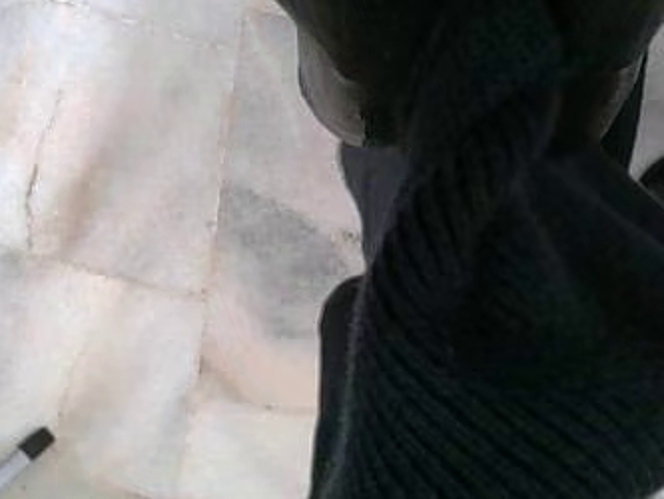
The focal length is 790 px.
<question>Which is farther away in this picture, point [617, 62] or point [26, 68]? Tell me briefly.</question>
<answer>Point [26, 68] is the more distant one.</answer>
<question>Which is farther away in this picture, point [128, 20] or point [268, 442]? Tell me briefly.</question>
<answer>Point [268, 442] is the more distant one.</answer>
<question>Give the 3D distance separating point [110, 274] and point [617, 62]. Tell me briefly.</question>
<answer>Looks like 83.5 centimeters.</answer>
